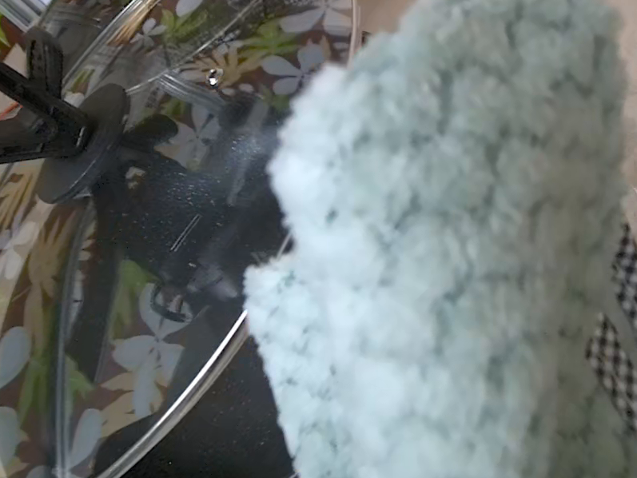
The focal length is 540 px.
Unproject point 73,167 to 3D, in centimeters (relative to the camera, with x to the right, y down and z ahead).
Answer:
(-10.9, -3.3, 28.5)

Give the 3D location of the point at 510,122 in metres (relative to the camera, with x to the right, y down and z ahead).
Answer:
(0.022, -0.012, 0.058)

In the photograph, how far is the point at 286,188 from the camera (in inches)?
2.51

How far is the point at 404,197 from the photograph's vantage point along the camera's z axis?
0.192 ft

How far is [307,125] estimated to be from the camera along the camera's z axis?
0.062 meters

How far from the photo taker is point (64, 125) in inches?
10.88

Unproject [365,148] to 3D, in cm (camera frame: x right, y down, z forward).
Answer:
(0.5, -0.9, 5.8)

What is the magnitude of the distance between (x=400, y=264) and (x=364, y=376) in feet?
0.040

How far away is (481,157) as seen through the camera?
58 mm

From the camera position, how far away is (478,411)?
59mm

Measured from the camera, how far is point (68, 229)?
1.005 ft

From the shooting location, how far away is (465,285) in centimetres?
5.8

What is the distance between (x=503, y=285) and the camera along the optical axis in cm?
5.8

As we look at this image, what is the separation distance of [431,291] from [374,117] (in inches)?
0.74
